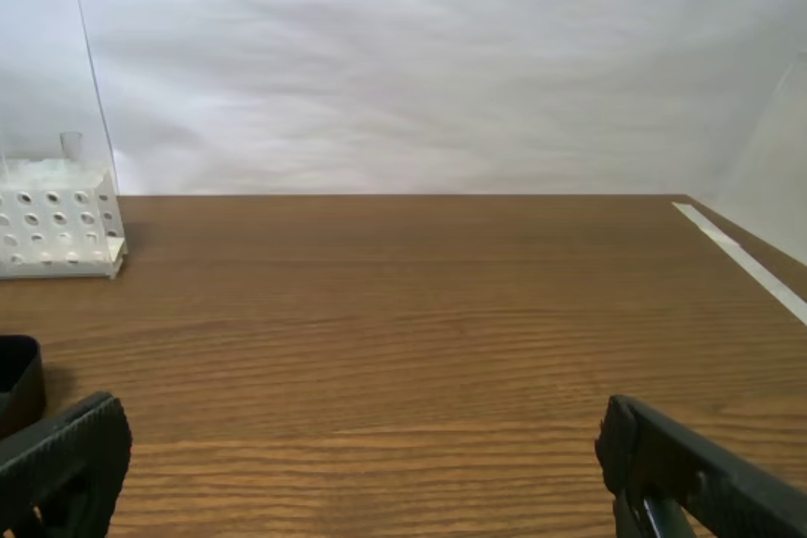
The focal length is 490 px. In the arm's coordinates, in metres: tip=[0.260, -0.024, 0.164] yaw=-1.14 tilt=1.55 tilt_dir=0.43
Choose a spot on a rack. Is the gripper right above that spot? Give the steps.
Rack: at (8, 224)
Spot straight below the gripper: below the picture
Offset right in the picture ≈ -0.295 m
Offset up in the picture ≈ 0.296 m
Picture right, in the arm's axes = (cos(yaw), sin(yaw)) = (cos(-1.14), sin(-1.14)) = (0.418, -0.909)
Picture up, in the arm's axes = (-sin(yaw), cos(yaw)) = (0.909, 0.418)
Move = offset right × picture right + offset up × picture up = -0.295 × (0.418, -0.909) + 0.296 × (0.909, 0.418) = (0.146, 0.392) m
Target = tip + move = (0.260, -0.024) + (0.146, 0.392) = (0.406, 0.368) m
Distance to move = √(0.146² + 0.392²) = 0.418 m
Lined up (within 0.02 m)? 0.418 ≥ 0.02, so no
